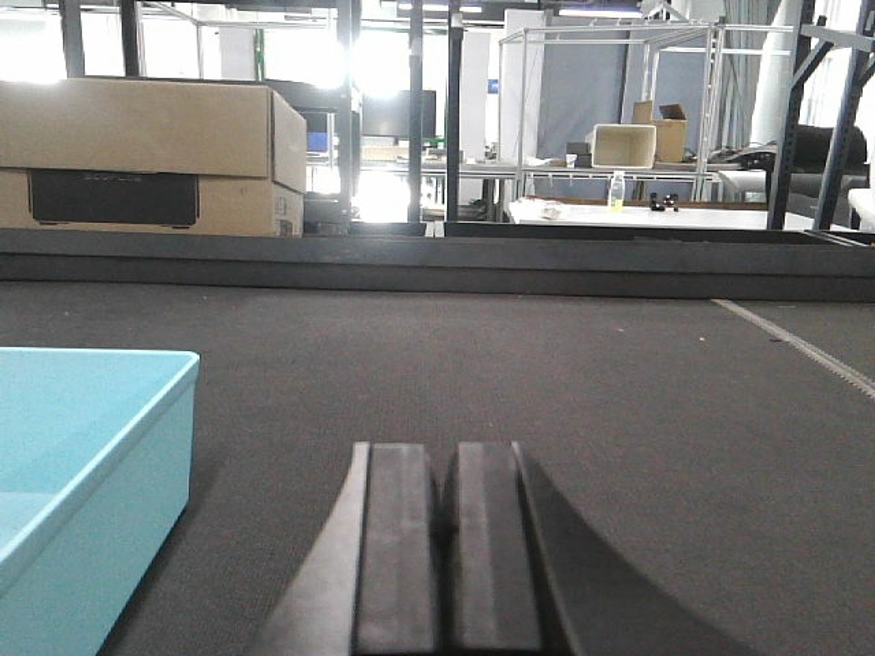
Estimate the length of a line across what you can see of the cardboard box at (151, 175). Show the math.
Real size ≈ 20.8 cm
Edge pixels: (149, 230), (155, 81)
Size in the image = √((155 − 149)² + (230 − 81)²) = 149 px
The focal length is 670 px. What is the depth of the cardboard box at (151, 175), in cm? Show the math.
Depth = focal length × real size ÷ size in the image = 670 × 20.8 ÷ 149 = 93.5 cm
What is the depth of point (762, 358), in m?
0.74
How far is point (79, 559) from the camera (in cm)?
28.2
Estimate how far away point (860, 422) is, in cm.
58.1
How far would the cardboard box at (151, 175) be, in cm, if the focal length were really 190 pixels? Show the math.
Depth = focal length × real size ÷ size in the image = 190 × 20.8 ÷ 149 = 26.5 cm
